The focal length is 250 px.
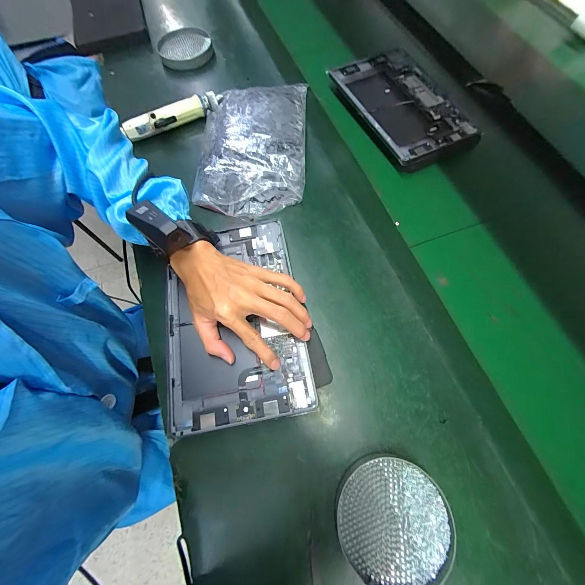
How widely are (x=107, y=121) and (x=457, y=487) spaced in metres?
0.59

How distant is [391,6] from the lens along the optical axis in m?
0.62

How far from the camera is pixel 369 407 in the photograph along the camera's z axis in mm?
303

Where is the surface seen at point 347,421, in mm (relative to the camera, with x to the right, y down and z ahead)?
(65, 153, 299)

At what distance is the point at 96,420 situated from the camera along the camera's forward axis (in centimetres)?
24.6

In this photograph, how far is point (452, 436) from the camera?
0.955ft

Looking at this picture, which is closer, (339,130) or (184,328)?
(184,328)

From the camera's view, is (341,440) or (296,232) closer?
(341,440)

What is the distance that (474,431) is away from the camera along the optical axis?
29.1cm

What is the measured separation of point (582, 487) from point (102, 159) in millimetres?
648

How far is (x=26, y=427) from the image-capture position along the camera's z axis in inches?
7.15

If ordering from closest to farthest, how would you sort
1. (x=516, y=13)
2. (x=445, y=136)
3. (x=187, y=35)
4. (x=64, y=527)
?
(x=64, y=527) < (x=445, y=136) < (x=187, y=35) < (x=516, y=13)

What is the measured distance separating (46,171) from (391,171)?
1.531 ft

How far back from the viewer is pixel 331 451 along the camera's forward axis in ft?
0.95

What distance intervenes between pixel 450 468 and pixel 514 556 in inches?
3.48

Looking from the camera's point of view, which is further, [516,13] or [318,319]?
[516,13]

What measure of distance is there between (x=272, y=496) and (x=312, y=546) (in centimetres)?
6.1

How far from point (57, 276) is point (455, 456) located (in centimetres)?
46.2

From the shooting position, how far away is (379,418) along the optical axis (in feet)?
0.98

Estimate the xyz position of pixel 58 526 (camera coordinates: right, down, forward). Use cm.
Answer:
(-20.5, 20.4, 22.0)

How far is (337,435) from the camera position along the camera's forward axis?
29.5 cm

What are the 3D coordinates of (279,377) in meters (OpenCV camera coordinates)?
(-0.015, 0.101, 0.298)

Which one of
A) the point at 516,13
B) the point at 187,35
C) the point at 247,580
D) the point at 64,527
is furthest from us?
the point at 516,13
